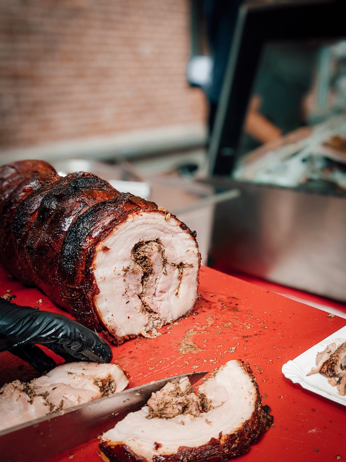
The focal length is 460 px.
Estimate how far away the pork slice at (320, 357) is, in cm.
49.5
